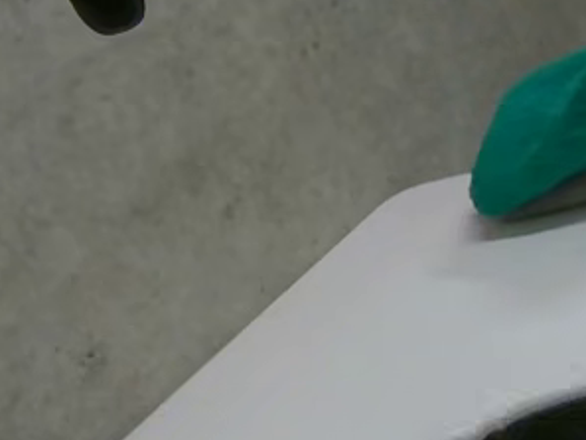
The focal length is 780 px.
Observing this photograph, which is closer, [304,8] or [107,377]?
[107,377]

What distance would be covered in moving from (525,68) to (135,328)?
82.1 cm

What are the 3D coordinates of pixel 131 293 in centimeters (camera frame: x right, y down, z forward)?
(-14.3, 6.6, 73.5)

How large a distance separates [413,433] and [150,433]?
0.972 feet

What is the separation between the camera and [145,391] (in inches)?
28.66

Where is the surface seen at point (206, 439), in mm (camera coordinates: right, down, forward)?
(-64, 167, 610)

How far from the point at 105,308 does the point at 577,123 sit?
435mm

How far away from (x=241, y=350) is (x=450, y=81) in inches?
21.84

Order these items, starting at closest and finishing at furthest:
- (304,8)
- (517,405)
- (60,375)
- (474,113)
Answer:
(517,405), (60,375), (304,8), (474,113)

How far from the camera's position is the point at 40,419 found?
66.6 cm

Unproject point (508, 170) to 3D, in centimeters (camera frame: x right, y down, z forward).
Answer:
(17.7, -4.1, 62.1)

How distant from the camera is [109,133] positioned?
2.445ft

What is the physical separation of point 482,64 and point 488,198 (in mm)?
591

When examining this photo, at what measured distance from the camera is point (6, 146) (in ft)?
2.245

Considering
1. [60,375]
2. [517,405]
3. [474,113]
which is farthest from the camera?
[474,113]

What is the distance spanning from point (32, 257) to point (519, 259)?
40.1cm

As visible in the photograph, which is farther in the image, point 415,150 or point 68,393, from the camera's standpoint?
point 415,150

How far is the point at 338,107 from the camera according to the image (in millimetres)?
947

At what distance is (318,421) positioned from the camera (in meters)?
0.537

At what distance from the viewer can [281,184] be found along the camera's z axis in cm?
86.9

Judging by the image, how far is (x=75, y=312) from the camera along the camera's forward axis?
698 mm

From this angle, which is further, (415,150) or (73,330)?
(415,150)

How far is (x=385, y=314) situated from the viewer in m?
0.641
